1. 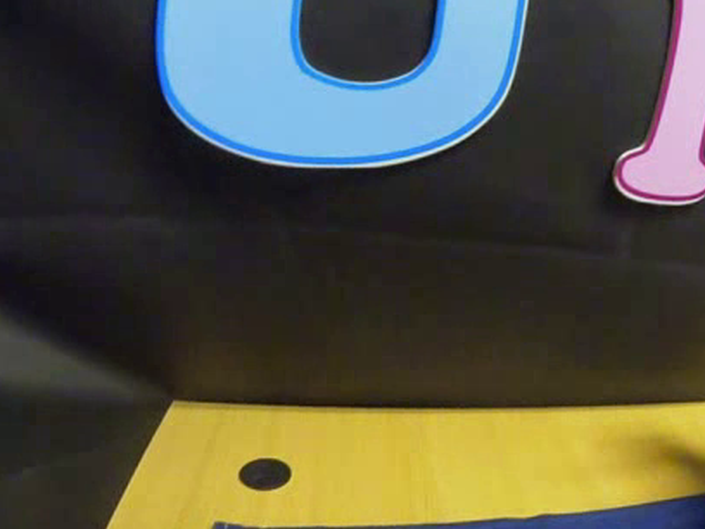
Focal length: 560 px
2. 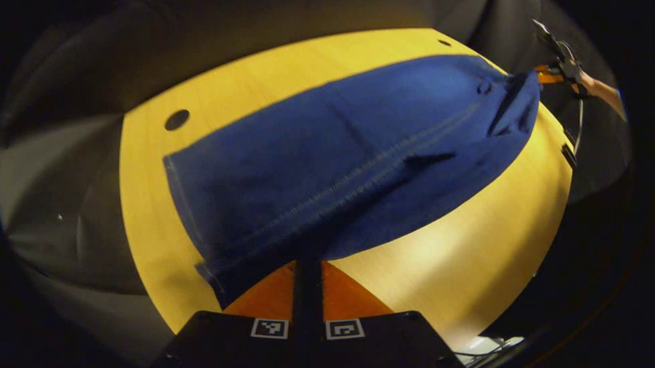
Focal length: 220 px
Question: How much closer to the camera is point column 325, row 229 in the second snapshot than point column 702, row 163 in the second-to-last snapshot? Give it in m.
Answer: 0.226 m

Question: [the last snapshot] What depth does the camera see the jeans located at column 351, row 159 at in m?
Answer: 0.248 m

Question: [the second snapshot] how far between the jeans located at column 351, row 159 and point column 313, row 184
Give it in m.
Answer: 0.057 m

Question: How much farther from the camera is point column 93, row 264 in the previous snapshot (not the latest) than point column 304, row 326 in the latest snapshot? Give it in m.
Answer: 0.426 m

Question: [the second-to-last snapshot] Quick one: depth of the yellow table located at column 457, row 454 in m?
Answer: 0.535 m

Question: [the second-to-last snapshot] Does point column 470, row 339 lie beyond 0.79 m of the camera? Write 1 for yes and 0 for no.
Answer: 0

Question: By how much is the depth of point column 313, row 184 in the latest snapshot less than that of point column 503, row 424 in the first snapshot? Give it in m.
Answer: 0.346 m

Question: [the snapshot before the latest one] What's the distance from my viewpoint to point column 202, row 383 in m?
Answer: 0.583 m

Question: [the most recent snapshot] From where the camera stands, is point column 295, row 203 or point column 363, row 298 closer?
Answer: point column 363, row 298

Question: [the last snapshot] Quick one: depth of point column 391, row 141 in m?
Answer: 0.259 m

